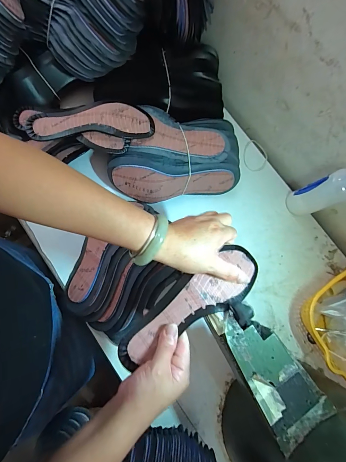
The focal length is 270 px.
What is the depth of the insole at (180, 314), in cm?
35.7
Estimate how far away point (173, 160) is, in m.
0.495
